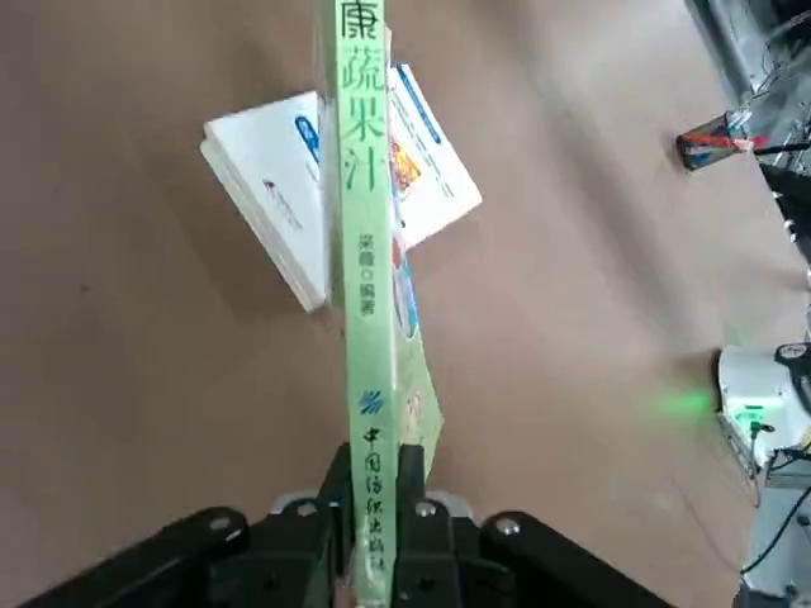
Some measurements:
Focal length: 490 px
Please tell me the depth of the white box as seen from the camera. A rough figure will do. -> 16 in
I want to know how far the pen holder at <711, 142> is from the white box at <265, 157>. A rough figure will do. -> 36 in
